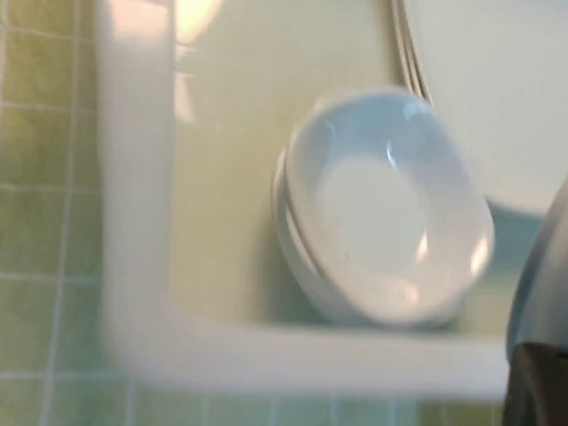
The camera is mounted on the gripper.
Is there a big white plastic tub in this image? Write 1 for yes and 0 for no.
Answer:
1
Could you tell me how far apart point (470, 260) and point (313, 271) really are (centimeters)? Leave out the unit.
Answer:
9.6
